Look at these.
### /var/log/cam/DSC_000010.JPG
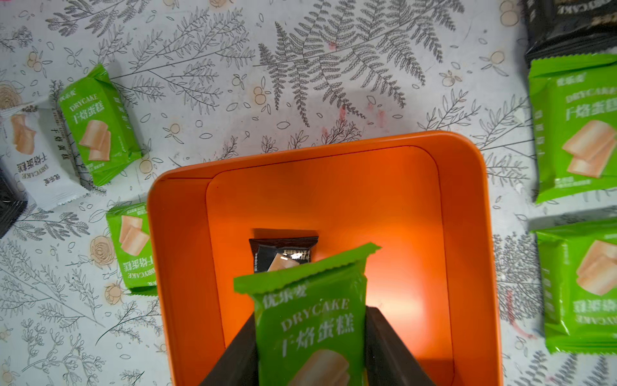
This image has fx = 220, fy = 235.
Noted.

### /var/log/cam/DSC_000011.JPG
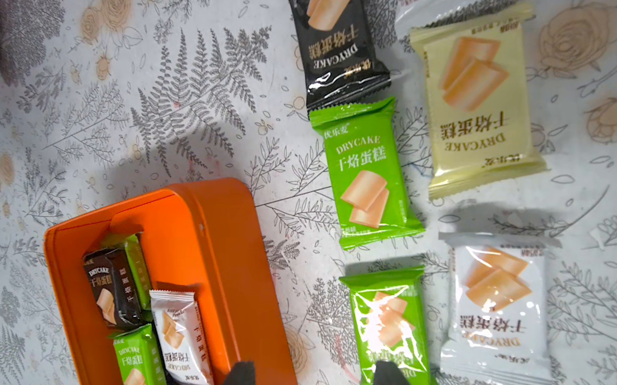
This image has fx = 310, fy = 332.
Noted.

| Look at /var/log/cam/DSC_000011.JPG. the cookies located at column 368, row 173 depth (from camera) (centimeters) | 18 |
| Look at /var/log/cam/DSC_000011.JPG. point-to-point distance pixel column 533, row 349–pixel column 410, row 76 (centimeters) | 15 |
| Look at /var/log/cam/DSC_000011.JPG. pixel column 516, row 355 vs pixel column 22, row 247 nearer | pixel column 516, row 355 |
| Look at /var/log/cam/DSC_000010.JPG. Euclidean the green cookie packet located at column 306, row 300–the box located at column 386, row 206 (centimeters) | 11 |
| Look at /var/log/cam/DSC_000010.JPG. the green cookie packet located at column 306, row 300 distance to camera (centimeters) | 7 |
